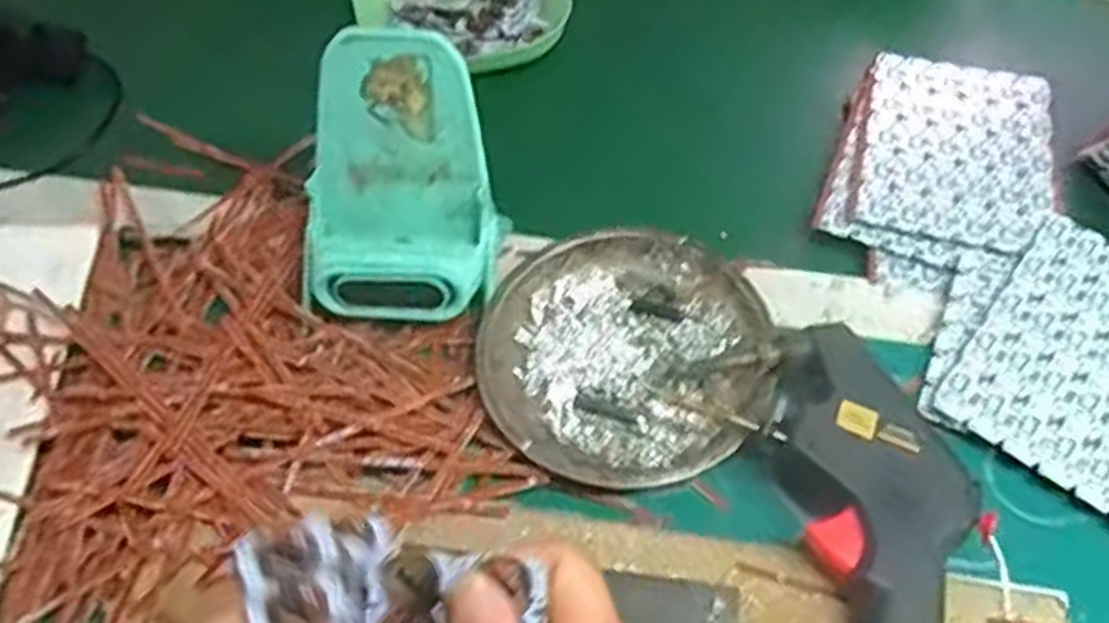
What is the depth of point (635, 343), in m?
0.464
